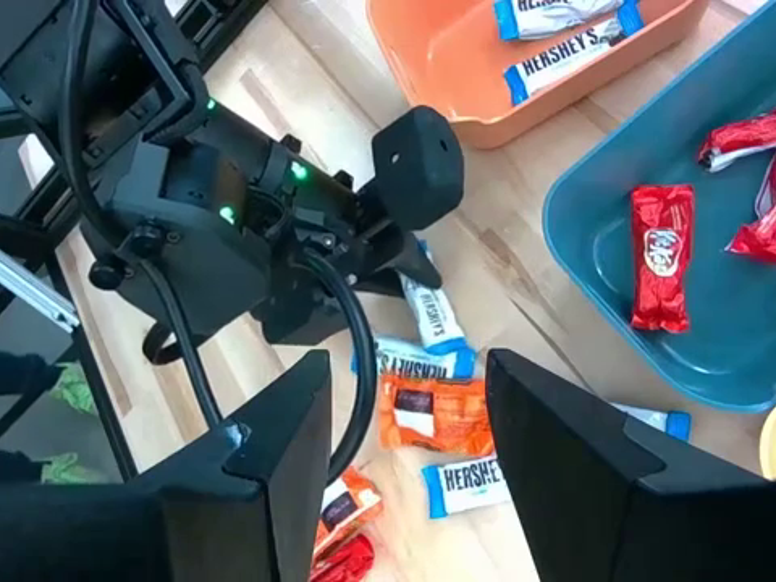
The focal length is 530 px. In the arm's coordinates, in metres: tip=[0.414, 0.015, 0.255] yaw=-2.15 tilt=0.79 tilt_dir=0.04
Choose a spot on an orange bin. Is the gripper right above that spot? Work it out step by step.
Orange bin: pixel (445, 49)
Going straight down, the gripper lands at: (602, 410)
Error right in the image ≈ -0.083 m
Error up in the image ≈ 0.280 m
Image right, in the arm's axes = (cos(yaw), sin(yaw)) = (cos(-2.15), sin(-2.15)) = (-0.547, -0.837)
Image up, in the arm's axes = (-sin(yaw), cos(yaw)) = (0.837, -0.547)
Move = error right · image right + error up · image up = -0.083 · (-0.547, -0.837) + 0.280 · (0.837, -0.547) = (0.280, -0.084) m
Target = tip + move = (0.414, 0.015) + (0.280, -0.084) = (0.694, -0.069) m
Length of the move = √(0.280² + (-0.084)²) = 0.292 m
Lined up (within 0.02 m)? 0.292 ≥ 0.02, so no
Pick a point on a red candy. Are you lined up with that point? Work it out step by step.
Red candy: pixel (660, 202)
Going straight down, the gripper lands at: (602, 410)
Error right in the image ≈ 0.048 m
Error up in the image ≈ 0.120 m
Image right, in the arm's axes = (cos(yaw), sin(yaw)) = (cos(-2.15), sin(-2.15)) = (-0.547, -0.837)
Image up, in the arm's axes = (-sin(yaw), cos(yaw)) = (0.837, -0.547)
Move = error right · image right + error up · image up = 0.048 · (-0.547, -0.837) + 0.120 · (0.837, -0.547) = (0.074, -0.106) m
Target = tip + move = (0.414, 0.015) + (0.074, -0.106) = (0.488, -0.091) m
Length of the move = √(0.074² + (-0.106)²) = 0.129 m
Lined up (within 0.02 m)? 0.129 ≥ 0.02, so no
